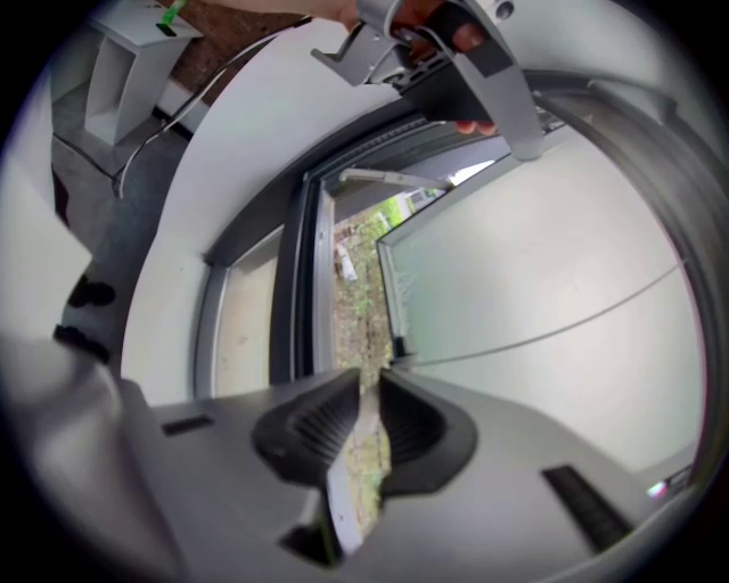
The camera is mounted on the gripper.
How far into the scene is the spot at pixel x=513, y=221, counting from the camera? 32.1 cm, roughly.
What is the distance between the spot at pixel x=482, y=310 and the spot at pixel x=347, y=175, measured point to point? Close to 45.0 cm.
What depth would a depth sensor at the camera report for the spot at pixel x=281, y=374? That's 21.1 cm.
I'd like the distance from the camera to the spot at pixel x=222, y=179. The depth is 35.9 cm.
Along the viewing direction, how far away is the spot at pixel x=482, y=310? Somewhere near 34.8 cm.
